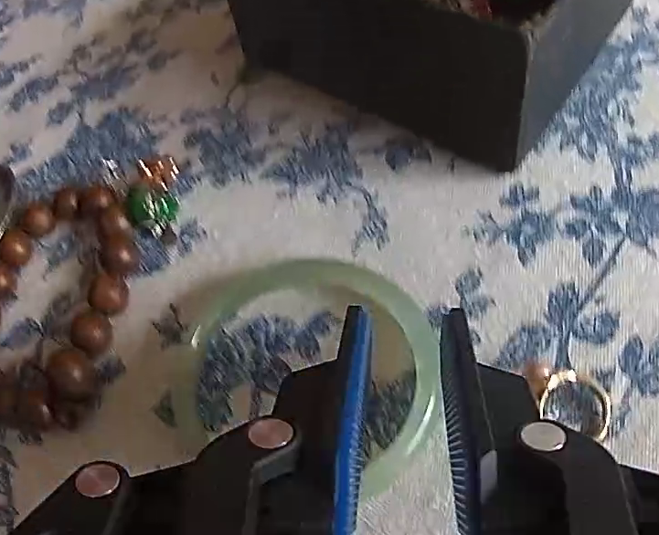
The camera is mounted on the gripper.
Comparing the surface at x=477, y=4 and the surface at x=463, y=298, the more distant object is the surface at x=477, y=4.
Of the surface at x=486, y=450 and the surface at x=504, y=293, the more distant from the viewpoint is the surface at x=504, y=293.
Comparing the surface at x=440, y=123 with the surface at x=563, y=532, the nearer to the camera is the surface at x=563, y=532.
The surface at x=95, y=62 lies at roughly 25.0 cm from the camera.
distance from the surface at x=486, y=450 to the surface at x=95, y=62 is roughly 25.5 cm
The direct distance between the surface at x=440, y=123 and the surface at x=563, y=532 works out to 13.8 cm.
